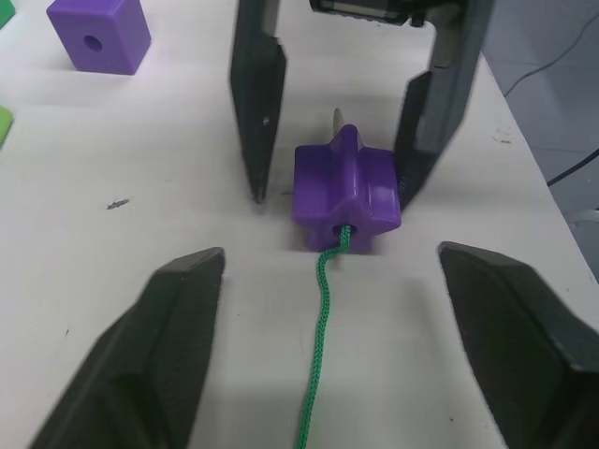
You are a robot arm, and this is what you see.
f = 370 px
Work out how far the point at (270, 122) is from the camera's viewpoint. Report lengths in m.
0.116 m
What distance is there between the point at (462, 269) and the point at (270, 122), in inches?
2.8 in
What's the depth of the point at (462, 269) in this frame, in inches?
3.6 in
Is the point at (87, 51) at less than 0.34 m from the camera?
yes
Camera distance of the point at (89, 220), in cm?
12.8 cm
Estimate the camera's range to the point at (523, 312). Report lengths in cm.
6.6 cm
